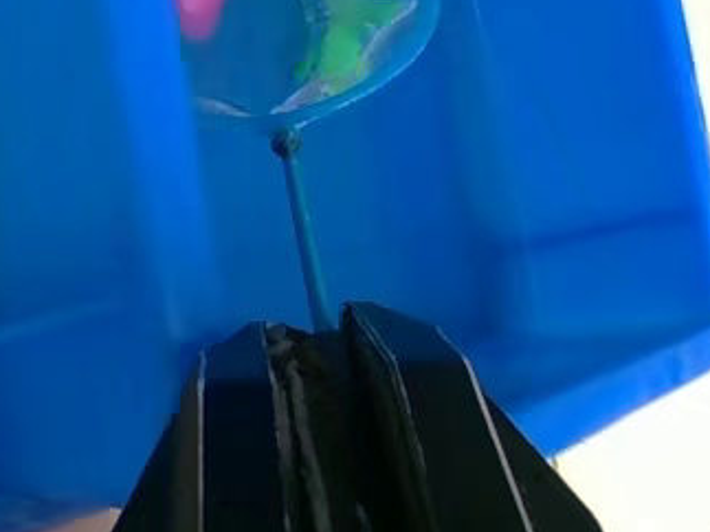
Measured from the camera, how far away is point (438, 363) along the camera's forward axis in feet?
0.25

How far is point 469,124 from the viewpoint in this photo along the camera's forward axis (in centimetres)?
26.0

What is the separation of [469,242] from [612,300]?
0.141ft

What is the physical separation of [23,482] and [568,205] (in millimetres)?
167

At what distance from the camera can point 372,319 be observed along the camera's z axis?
0.08 metres

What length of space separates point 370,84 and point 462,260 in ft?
0.30

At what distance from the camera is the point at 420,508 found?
0.06m

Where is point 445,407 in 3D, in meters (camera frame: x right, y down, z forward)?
(0.007, 0.011, 0.070)

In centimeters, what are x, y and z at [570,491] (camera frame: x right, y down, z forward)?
(1.6, 1.7, 6.6)

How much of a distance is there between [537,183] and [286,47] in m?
0.10

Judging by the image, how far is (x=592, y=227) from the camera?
0.809ft

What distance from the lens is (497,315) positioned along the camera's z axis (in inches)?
10.14

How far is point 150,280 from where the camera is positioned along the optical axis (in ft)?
0.33

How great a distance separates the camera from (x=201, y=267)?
0.10 metres

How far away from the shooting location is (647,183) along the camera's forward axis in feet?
0.79

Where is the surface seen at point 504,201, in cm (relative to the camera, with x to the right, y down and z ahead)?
(4.3, -1.9, 25.7)

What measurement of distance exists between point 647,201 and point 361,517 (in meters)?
0.19

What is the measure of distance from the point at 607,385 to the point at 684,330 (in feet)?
0.17
